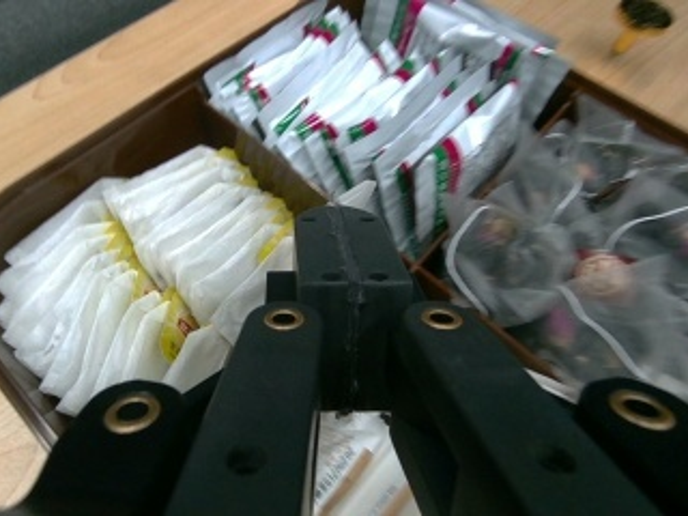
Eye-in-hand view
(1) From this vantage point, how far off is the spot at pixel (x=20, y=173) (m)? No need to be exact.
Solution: 0.24
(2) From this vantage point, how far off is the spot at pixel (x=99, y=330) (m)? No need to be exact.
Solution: 0.16
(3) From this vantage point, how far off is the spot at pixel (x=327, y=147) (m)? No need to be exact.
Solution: 0.20
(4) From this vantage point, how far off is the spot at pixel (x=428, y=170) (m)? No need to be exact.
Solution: 0.18
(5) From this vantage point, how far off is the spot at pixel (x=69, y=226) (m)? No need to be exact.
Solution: 0.18
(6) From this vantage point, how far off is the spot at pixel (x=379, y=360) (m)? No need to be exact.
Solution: 0.09
